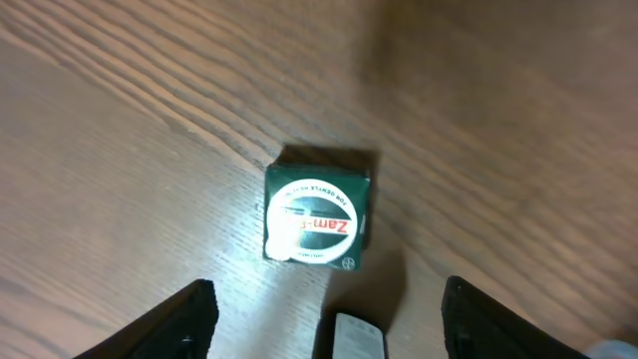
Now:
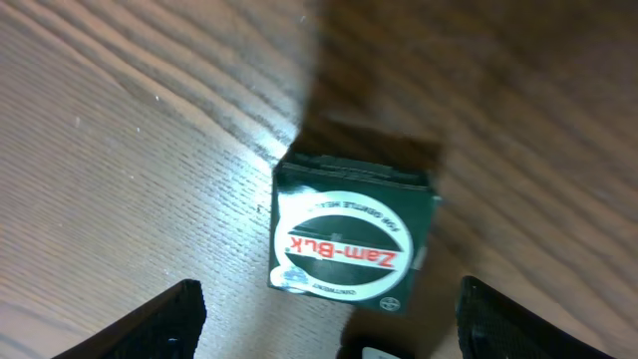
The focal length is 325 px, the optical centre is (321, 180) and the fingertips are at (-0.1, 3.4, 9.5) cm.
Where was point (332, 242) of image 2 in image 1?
[305, 216]
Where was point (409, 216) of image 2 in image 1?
[352, 193]
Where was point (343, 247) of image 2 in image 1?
[312, 220]
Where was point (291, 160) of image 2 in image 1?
[276, 163]
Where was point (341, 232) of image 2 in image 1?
[310, 208]
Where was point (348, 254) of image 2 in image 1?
[316, 225]
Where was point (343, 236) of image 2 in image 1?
[312, 211]
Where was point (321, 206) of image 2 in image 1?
[296, 191]
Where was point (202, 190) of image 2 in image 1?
[217, 195]
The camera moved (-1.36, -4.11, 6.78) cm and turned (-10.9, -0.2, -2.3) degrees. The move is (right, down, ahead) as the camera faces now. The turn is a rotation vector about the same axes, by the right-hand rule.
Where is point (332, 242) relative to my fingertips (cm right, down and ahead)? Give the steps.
Match in image 1: (305, 216)
Lens distortion: small
Without the rotation = (305, 216) rotated by (10.9, 0.2, 2.3) degrees = (306, 153)
Disparity in y = 153 - 242 = -89 px
Pixels from centre = 153 - 180 = -27 px
Depth = (focal length × move down - pixels from centre × move ahead) / disparity = (325 × (-4.11) - (-27) × 6.78) / (-89) = (-1335.75 - (-183.06)) / (-89) = -1152.69 / (-89) = 13.0 cm
Right of the camera = (x - centre x) × depth / focal length = (332 - 321) × 13.0 / 325 = 0.4 cm
Down from the camera = (y - centre y) × depth / focal length = (242 - 180) × 13.0 / 325 = 2.5 cm
Offset = (right, down, depth) - fingertips = (0.4, 2.5, 13.0) - (-0.1, 3.4, 9.5) = (0.5, -0.9, 3.5) cm
Would the fingertips close on that exact spot? no
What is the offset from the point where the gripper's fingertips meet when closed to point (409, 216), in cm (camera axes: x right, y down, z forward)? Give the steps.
Match in image 1: (352, 193)
Lens distortion: small
Without the rotation = (352, 193) rotated by (10.9, 0.2, 2.3) degrees = (354, 132)
Disparity in y = 132 - 216 = -84 px
Pixels from centre = 132 - 180 = -48 px
Depth = (focal length × move down - pixels from centre × move ahead) / disparity = (325 × (-4.11) - (-48) × 6.78) / (-84) = (-1335.75 - (-325.44)) / (-84) = -1010.31 / (-84) = 12.0 cm
Right of the camera = (x - centre x) × depth / focal length = (409 - 321) × 12.0 / 325 = 3.2 cm
Down from the camera = (y - centre y) × depth / focal length = (216 - 180) × 12.0 / 325 = 1.3 cm
Offset = (right, down, depth) - fingertips = (3.2, 1.3, 12.0) - (-0.1, 3.4, 9.5) = (3.3, -2.1, 2.5) cm
Would the fingertips close on that exact spot? no
